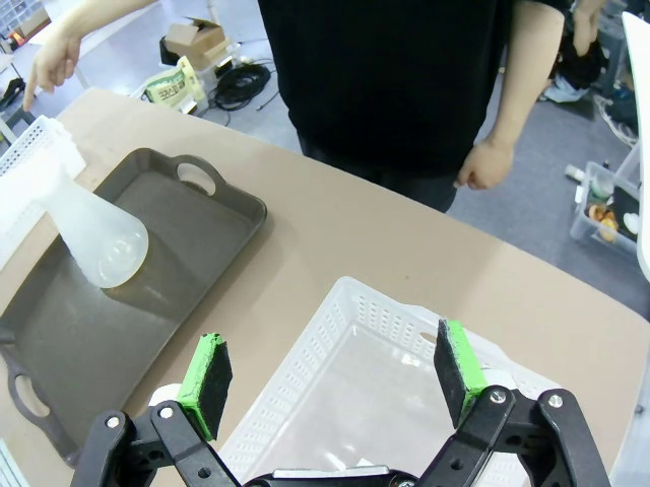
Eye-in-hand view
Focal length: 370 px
The distance separating the surface at column 25, row 294 and the surface at column 315, row 293 is roughly 43.3 cm.
The surface at column 24, row 124 and the surface at column 319, row 414 are 333.9 cm apart.
The estimated depth of the surface at column 25, row 294 from the camera is 41.4 cm.
